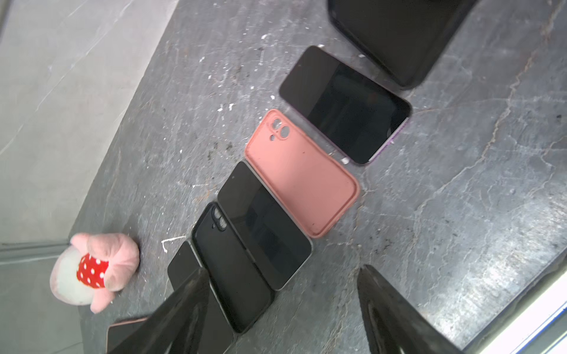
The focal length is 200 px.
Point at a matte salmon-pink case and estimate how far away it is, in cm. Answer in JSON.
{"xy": [316, 188], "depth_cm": 22.1}
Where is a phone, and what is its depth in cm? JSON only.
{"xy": [359, 114], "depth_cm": 21.1}
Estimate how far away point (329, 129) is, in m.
0.226
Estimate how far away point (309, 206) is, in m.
0.222
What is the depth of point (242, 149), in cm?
29.2
